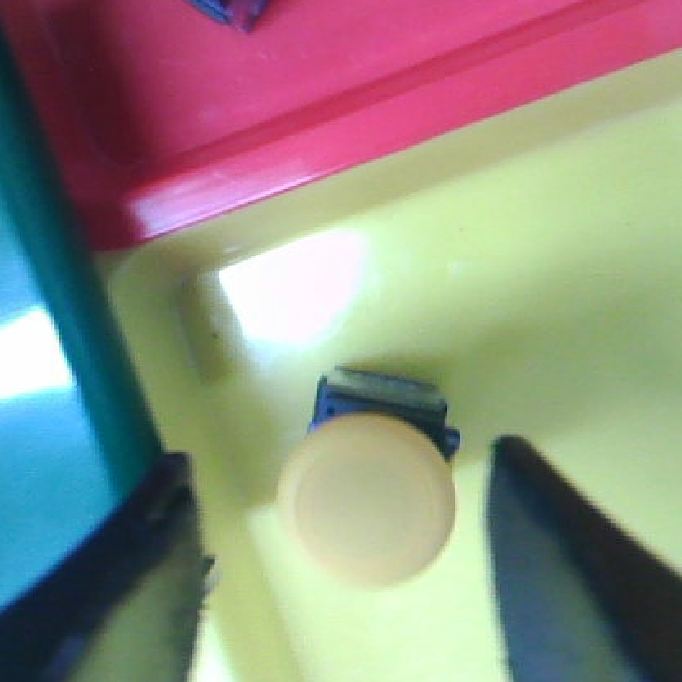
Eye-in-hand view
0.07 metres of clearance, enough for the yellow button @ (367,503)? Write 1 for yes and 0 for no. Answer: 1
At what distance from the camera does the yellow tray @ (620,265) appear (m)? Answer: 0.236 metres.
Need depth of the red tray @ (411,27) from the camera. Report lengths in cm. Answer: 23.4 centimetres.
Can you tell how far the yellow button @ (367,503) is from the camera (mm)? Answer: 169 millimetres.
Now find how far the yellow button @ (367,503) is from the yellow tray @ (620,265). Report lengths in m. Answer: 0.114 metres.
